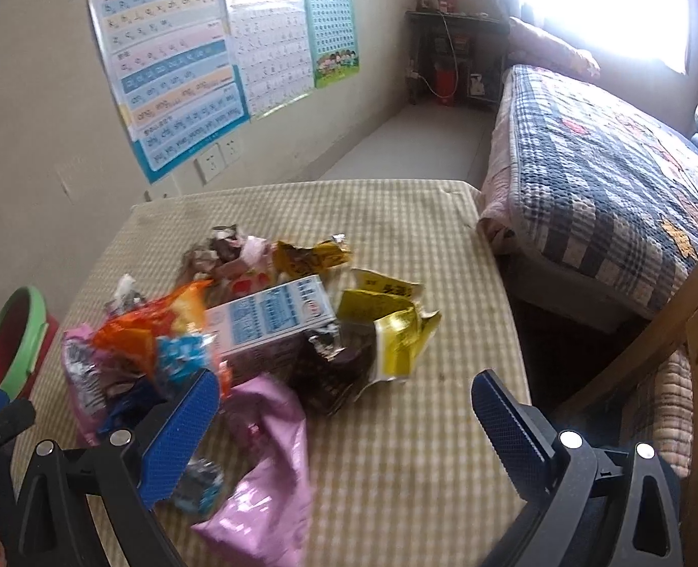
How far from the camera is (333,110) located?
1.241 m

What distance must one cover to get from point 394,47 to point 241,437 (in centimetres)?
209.6

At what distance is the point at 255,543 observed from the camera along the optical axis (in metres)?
0.123

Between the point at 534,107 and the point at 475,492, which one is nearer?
the point at 475,492

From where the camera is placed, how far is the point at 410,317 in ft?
0.693

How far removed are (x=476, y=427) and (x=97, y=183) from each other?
2.609 ft

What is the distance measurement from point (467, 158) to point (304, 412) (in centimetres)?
150.3

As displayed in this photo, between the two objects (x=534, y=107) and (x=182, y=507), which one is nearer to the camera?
(x=182, y=507)

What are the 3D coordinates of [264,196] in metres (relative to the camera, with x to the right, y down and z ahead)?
(-0.118, -0.121, 0.412)

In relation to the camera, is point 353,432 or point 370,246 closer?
point 353,432

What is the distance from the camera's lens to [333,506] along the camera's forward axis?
16.9cm

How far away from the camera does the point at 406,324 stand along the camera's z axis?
0.684 feet

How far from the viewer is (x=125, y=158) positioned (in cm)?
54.7

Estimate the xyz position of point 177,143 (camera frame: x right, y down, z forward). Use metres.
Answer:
(-0.445, -0.367, 0.663)

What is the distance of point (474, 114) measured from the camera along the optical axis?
183.0 cm

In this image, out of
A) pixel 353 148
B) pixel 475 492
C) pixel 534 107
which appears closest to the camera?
pixel 475 492

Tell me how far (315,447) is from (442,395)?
0.101 meters

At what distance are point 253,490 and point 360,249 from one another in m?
0.249

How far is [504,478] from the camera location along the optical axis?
16.7cm

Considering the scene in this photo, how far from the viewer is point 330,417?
0.213 meters

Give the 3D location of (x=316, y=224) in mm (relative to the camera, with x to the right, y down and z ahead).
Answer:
(-37, -69, 361)

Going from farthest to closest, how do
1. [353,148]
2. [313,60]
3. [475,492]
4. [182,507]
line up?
[353,148], [313,60], [475,492], [182,507]

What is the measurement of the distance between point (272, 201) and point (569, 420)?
586 mm
